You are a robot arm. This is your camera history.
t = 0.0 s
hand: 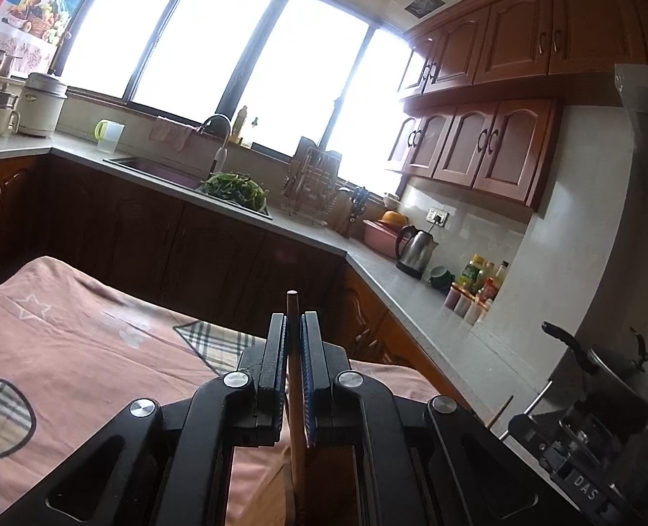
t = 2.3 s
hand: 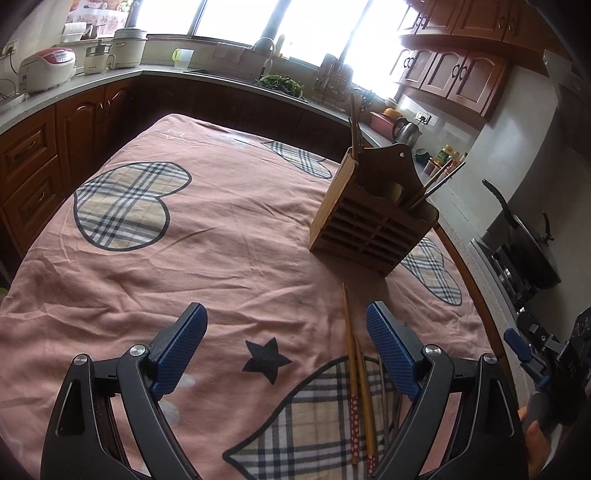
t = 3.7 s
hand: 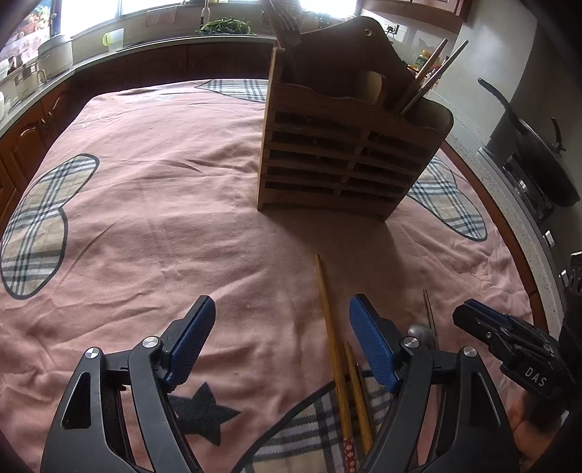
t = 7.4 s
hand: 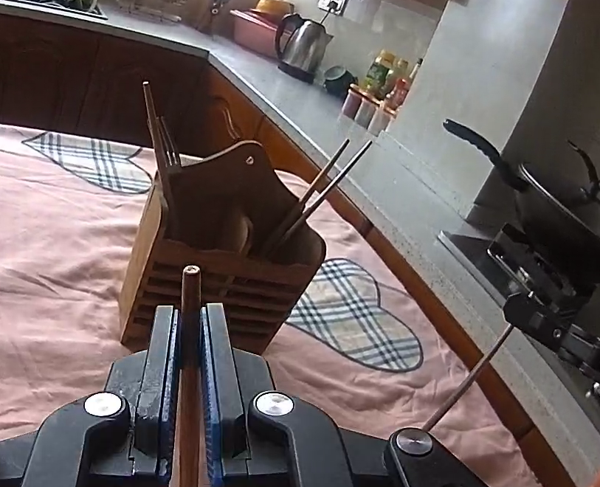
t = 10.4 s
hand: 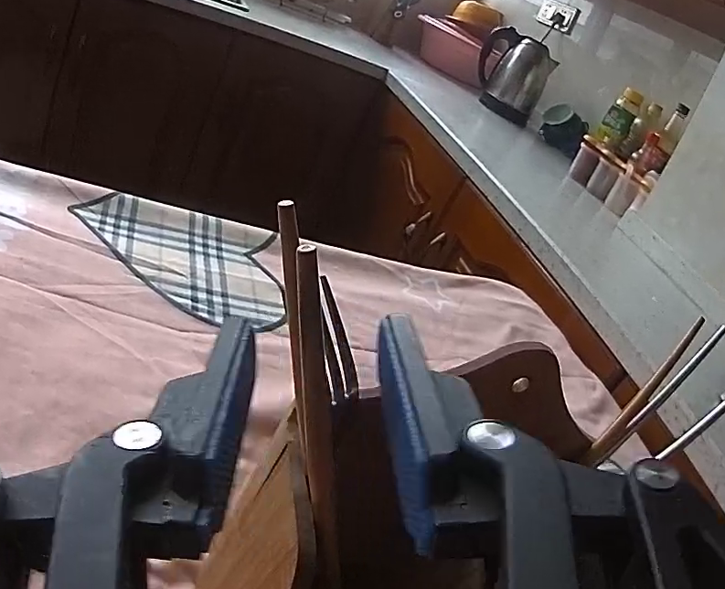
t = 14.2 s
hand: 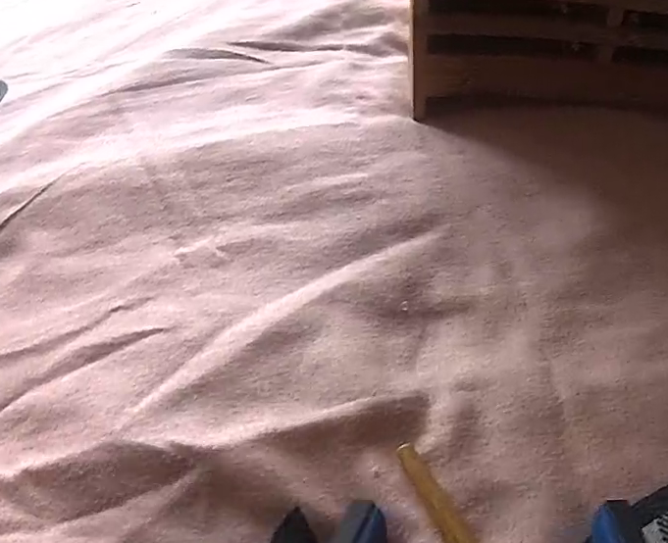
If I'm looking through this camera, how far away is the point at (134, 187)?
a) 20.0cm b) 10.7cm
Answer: a
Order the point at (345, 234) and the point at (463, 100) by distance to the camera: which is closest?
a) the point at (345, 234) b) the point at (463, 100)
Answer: a
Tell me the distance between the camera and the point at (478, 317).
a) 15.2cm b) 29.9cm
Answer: a
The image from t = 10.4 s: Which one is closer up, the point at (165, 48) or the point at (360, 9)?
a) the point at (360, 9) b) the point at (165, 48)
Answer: b
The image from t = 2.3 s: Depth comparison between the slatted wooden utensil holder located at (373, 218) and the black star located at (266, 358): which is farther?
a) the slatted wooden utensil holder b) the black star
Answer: a
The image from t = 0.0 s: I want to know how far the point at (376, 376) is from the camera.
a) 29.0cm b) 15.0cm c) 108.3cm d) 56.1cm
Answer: d
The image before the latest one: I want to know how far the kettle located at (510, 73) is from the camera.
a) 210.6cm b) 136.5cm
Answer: b
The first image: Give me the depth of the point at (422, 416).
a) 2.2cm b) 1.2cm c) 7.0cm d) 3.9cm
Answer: c
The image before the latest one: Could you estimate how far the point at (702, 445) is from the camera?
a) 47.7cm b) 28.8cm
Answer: a
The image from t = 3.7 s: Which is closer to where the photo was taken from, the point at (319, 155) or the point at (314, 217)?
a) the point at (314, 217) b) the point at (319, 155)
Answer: b
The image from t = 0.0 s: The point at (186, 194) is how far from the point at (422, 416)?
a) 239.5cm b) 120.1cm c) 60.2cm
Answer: b
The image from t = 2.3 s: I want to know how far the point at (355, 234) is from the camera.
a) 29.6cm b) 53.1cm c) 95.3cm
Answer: a
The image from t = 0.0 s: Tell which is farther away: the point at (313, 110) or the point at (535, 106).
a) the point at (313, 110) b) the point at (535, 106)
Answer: a
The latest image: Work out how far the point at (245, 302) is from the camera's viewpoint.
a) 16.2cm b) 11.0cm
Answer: a
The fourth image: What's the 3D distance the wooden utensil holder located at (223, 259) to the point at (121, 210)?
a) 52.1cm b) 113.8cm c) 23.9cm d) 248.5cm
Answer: c
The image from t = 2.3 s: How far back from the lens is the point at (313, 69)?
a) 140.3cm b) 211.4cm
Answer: a
